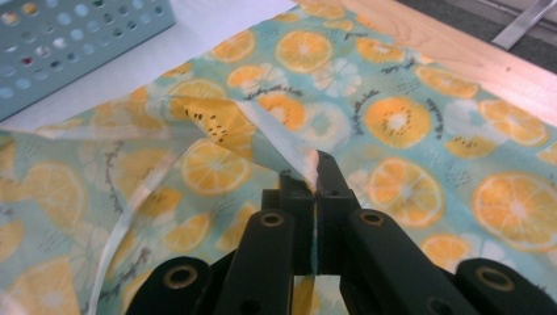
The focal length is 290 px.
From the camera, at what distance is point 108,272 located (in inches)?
6.97

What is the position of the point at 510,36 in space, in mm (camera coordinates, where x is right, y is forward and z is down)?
(898, 1096, -469)

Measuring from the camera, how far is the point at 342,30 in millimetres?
272

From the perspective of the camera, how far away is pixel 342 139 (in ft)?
0.713

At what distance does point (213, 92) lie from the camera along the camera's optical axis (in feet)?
0.794

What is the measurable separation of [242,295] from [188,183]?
0.160 metres

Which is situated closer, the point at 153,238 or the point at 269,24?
the point at 153,238

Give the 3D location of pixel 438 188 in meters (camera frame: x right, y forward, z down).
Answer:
(0.111, 0.197, 0.022)

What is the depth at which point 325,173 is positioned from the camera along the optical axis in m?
0.093

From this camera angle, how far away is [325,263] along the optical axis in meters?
0.080

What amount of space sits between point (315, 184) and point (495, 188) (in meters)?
0.173

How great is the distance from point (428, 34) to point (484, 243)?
217mm

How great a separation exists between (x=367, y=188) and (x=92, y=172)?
19.9cm

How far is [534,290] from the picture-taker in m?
0.053

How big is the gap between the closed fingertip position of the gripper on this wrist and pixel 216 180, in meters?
0.101

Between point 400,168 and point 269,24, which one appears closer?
point 400,168

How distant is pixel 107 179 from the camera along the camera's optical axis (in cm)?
20.6

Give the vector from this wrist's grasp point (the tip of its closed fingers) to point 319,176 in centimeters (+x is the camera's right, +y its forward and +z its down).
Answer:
(0.4, -2.1, 0.0)

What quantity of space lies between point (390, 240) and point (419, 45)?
0.284 meters

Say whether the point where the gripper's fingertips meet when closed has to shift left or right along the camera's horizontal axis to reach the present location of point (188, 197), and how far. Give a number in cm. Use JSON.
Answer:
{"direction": "left", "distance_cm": 7.0}

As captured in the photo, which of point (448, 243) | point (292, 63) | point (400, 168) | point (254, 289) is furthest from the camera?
point (292, 63)

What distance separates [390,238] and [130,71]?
28.0cm

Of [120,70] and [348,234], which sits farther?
[120,70]

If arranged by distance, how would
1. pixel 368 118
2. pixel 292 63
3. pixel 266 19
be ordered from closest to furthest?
pixel 368 118, pixel 292 63, pixel 266 19

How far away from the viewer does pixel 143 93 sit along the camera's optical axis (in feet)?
0.815

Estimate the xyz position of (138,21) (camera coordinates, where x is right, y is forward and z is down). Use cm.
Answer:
(-13.1, 26.7, -12.8)

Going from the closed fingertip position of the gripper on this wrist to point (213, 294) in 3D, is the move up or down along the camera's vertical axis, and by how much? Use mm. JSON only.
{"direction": "down", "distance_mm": 22}
